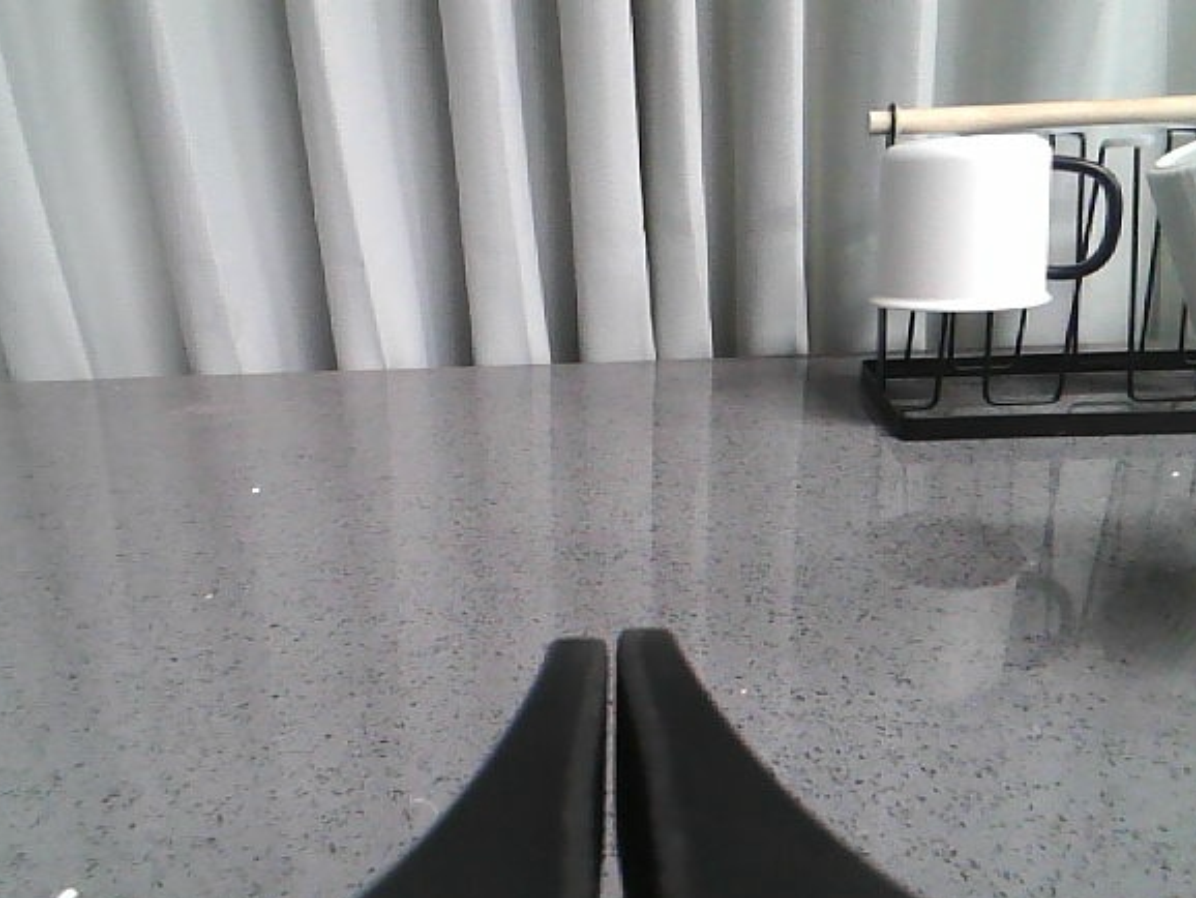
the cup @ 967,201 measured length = 4.8 inches.
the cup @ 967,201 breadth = 3.4 inches.
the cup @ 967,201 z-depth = 20.4 inches.
